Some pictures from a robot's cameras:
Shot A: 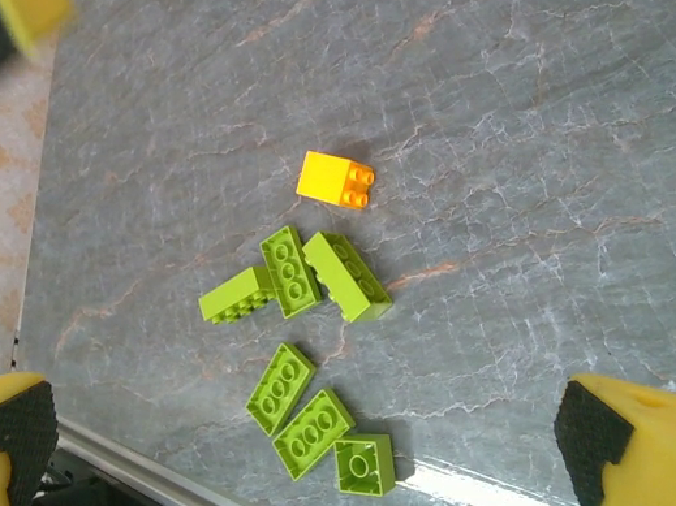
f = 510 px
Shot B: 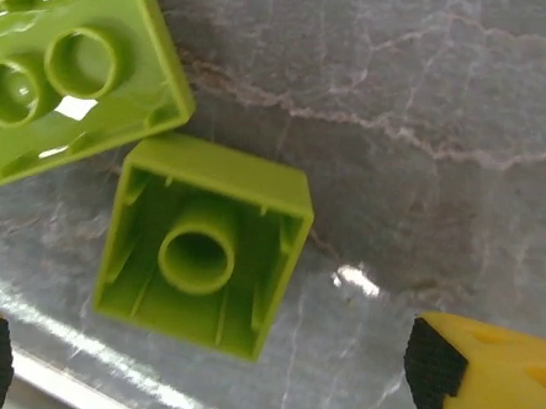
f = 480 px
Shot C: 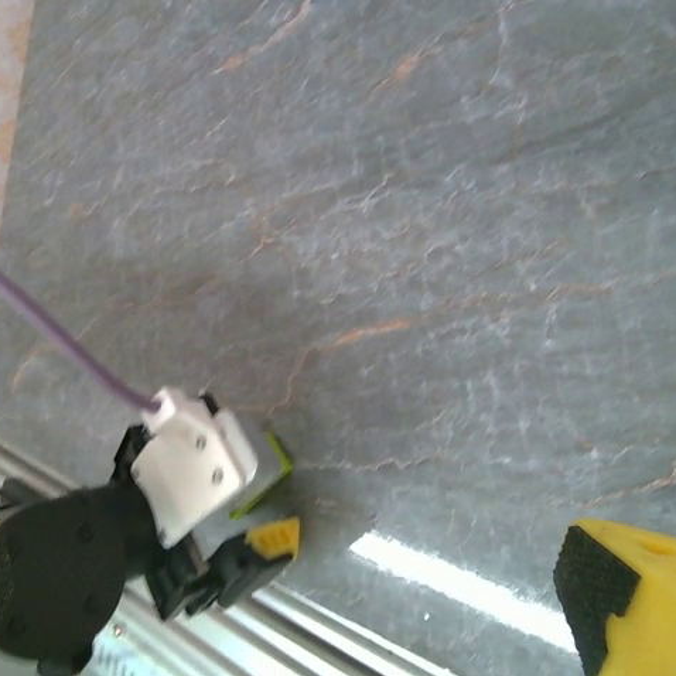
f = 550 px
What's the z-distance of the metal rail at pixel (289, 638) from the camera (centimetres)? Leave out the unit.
37.5
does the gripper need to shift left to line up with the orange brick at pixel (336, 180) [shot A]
No
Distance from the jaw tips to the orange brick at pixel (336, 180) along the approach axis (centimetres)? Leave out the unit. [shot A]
25.1
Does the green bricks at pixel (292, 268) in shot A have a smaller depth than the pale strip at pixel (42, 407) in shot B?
No
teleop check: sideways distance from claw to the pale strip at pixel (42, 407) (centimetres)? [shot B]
4.5 to the left
